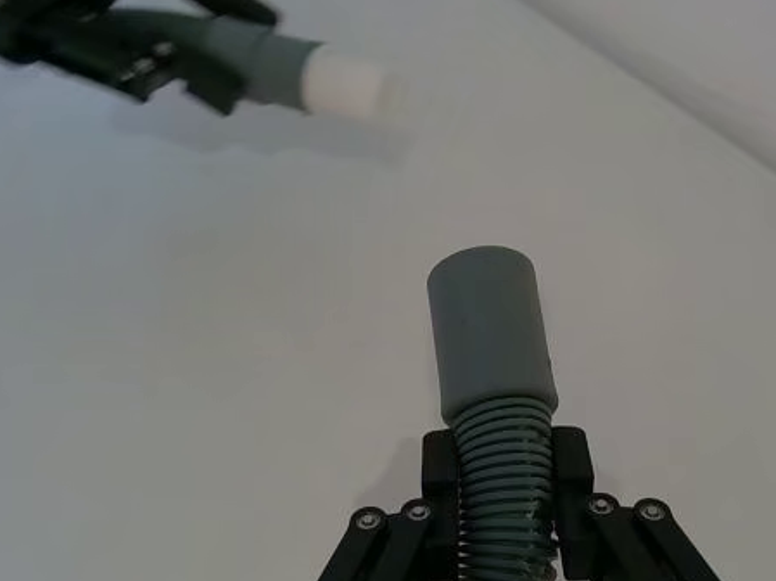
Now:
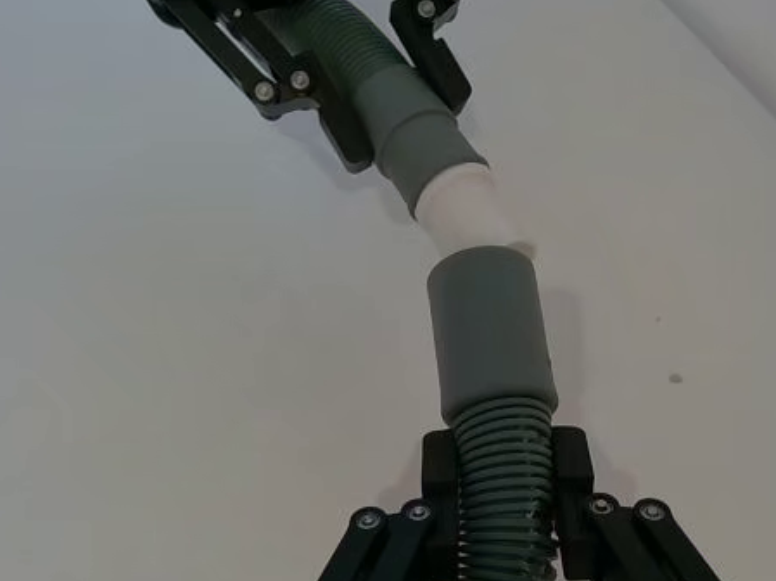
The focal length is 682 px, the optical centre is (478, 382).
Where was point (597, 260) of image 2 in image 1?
[336, 205]
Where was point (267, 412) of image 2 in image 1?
[12, 454]
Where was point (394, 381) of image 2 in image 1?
[146, 382]
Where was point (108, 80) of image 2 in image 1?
out of view
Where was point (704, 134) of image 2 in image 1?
[424, 55]
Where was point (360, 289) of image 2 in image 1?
[90, 301]
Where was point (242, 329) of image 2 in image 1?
out of view
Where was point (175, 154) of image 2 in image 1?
out of view
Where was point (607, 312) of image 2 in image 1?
[356, 252]
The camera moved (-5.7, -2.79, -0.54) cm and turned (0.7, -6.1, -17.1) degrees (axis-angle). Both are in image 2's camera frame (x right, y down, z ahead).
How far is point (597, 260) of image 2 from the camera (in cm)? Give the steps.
Same point in image 1: (336, 205)
Lens distortion: small
Corrected for the turn = (336, 205) rotated by (-0.7, 6.1, 17.1) degrees = (465, 193)
Parallax in x = 465 − 597 = -132 px
Pixels from centre = 465 − 478 = -13 px
Depth = (focal length × move right − pixels from centre × move ahead) ÷ parallax = (682 × (-5.7) − (-13) × (-0.54)) ÷ (-132) = (-3887.4 − 7.02) ÷ (-132) = -3894.42 ÷ (-132) = 29.5 cm
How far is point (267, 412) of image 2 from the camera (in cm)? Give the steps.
Same point in image 1: (12, 454)
Lens distortion: small
Corrected for the turn = (12, 454) rotated by (-0.7, 6.1, 17.1) degrees = (109, 336)
Parallax in x = 109 − 267 = -158 px
Pixels from centre = 109 − 478 = -369 px
Depth = (focal length × move right − pixels from centre × move ahead) ÷ parallax = (682 × (-5.7) − (-369) × (-0.54)) ÷ (-158) = (-3887.4 − 199.26) ÷ (-158) = -4086.66 ÷ (-158) = 25.9 cm
